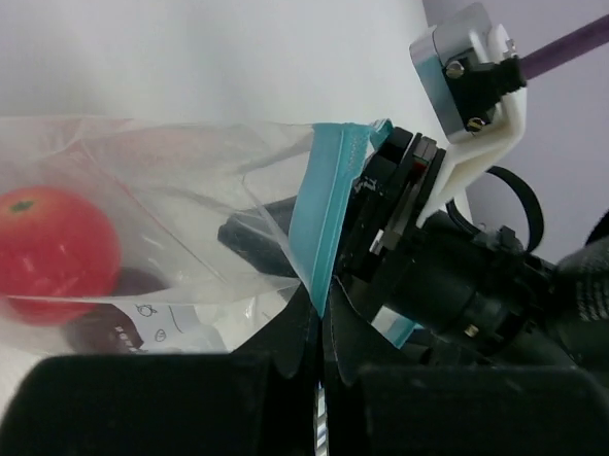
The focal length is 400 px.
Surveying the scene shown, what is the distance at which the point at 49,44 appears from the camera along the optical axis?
1.052 feet

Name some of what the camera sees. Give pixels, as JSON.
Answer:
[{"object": "tomato", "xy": [46, 256]}]

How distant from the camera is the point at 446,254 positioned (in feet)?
0.58

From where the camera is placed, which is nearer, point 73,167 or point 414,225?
point 414,225

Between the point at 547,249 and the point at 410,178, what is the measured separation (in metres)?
0.59

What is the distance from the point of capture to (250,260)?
0.810ft

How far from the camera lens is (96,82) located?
339mm

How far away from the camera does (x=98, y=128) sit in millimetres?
335

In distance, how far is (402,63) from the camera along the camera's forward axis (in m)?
0.57

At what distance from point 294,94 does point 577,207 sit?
44.9cm

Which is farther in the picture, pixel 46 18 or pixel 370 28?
pixel 370 28

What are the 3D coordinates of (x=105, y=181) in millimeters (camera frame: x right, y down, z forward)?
(-162, -38, 333)

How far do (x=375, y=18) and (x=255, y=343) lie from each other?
55.5 cm

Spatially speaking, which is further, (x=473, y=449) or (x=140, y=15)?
(x=140, y=15)

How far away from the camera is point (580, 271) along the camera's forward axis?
13.9 centimetres

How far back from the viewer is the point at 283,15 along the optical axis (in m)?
0.45

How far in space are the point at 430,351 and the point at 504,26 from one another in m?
0.46

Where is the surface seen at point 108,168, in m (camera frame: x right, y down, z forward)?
(-0.161, -0.049, 0.336)
